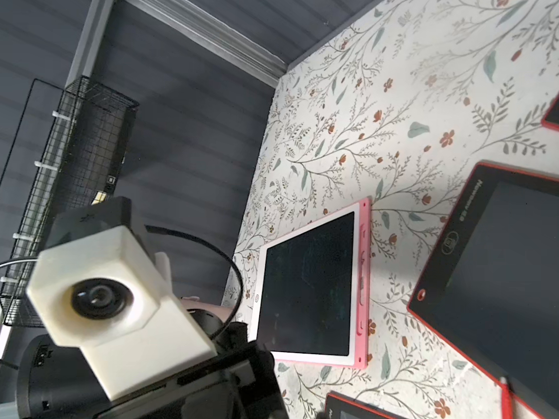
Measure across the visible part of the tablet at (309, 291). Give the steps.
Real span: about 18.3 cm
Edge pixels: (308, 362), (311, 222)
Apparent span = sqrt((311 - 308)^2 + (362 - 222)^2) = 140 px
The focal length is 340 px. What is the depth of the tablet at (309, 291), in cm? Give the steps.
Distance = focal length * real span / apparent span = 340 * 18.3 / 140 = 44.4 cm
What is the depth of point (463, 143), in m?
0.32
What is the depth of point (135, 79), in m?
0.68
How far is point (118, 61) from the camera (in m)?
0.66
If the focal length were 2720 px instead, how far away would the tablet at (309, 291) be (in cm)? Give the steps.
Distance = focal length * real span / apparent span = 2720 * 18.3 / 140 = 355.5 cm
